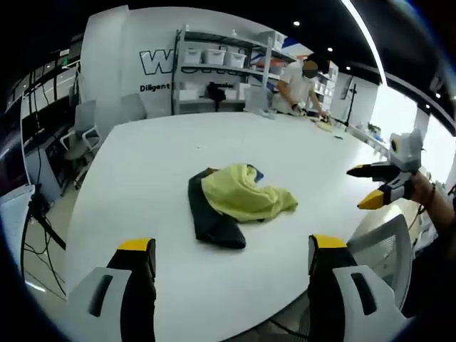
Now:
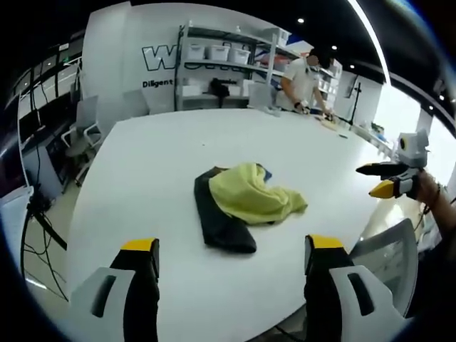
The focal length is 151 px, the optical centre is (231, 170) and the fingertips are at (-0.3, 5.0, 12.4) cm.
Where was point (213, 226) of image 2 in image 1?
[205, 224]
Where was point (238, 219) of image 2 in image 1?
[229, 217]
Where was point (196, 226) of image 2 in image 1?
[189, 224]
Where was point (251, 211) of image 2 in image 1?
[242, 209]
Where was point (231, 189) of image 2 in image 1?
[222, 189]
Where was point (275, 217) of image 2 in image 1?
[265, 215]
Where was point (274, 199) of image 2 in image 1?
[263, 197]
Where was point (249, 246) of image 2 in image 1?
[239, 242]
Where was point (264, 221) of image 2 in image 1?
[254, 219]
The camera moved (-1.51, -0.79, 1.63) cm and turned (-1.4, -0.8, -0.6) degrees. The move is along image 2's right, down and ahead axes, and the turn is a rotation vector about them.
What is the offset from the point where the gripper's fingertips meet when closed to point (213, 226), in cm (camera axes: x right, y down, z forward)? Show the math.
In image 1: (205, 224)
Lens distortion: small
Without the rotation = (205, 224) rotated by (1.4, 0.8, 0.6) degrees = (207, 219)
Shift in y = 219 - 226 = -7 px, too small to triangulate
Estimated depth: about 27.1 cm
Right of the camera: about -3.4 cm
Down from the camera: about 10.5 cm
From the fingertips = (right, down, depth) - fingertips = (-3.4, 10.5, 27.1) - (-0.3, 5.0, 12.4) = (-3.1, 5.5, 14.7) cm
Is that point where the fingertips would close? no
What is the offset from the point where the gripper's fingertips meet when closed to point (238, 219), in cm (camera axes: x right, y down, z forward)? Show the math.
In image 1: (229, 217)
Lens distortion: small
Without the rotation = (229, 217) rotated by (1.4, 0.8, 0.6) degrees = (231, 213)
Shift in x = 231 - 238 = -7 px, too small to triangulate
Estimated depth: about 29.4 cm
Right of the camera: about 1.4 cm
Down from the camera: about 9.9 cm
From the fingertips = (right, down, depth) - fingertips = (1.4, 9.9, 29.4) - (-0.3, 5.0, 12.4) = (1.7, 4.9, 17.0) cm
Is that point where the fingertips would close? no
